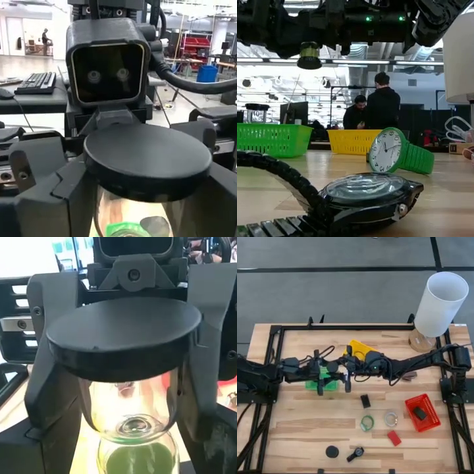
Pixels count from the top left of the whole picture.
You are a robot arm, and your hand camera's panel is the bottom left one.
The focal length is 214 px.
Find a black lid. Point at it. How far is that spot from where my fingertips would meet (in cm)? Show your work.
Where the fingertips would meet: pixel (130, 394), depth ≈ 11.0 cm
Black lid: pixel (122, 336), depth ≈ 6.4 cm
Ahead = object depth − fingertip depth = 6.4 − 11.0 = -4.6 cm
Right of the fingertips ≈ -0.6 cm
Down from the fingertips ≈ -2.6 cm
Total distance = √(ahead² + right² + down²) = √((-4.6)² + (-0.6)² + (-2.6)²) = 5.3 cm
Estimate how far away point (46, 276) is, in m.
0.108
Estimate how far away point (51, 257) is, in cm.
47.3
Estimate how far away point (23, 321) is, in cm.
13.4
